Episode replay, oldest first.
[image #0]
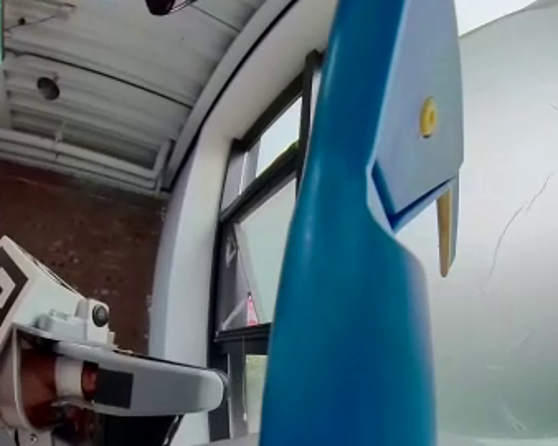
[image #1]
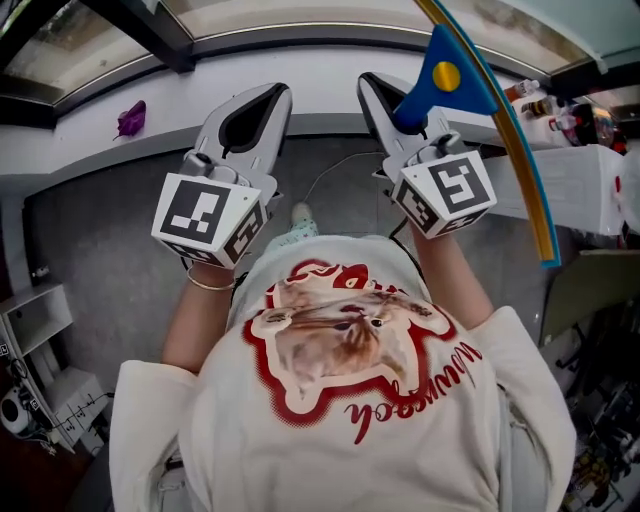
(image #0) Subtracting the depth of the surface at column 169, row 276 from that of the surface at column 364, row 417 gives -1.4 meters.
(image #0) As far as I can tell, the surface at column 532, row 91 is 0.4 meters from the camera.
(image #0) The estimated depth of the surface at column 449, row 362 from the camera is 0.4 meters.
